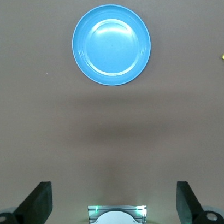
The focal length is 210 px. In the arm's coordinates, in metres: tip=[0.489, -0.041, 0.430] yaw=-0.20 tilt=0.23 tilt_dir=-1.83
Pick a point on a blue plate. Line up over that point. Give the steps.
Blue plate: at (111, 45)
Going straight down, the gripper lands at: (126, 80)
Offset right in the picture ≈ -0.037 m
Offset up in the picture ≈ 0.091 m
Picture right, in the arm's axes = (cos(yaw), sin(yaw)) = (cos(-0.20), sin(-0.20)) = (0.980, -0.199)
Picture up, in the arm's axes = (-sin(yaw), cos(yaw)) = (0.199, 0.980)
Move = offset right × picture right + offset up × picture up = -0.037 × (0.980, -0.199) + 0.091 × (0.199, 0.980) = (-0.018, 0.097) m
Goal = tip + move = (0.489, -0.041) + (-0.018, 0.097) = (0.471, 0.056) m
Distance to move = √((-0.018)² + 0.097²) = 0.099 m
Lined up to begin with (within 0.02 m)? 0.099 ≥ 0.02, so no
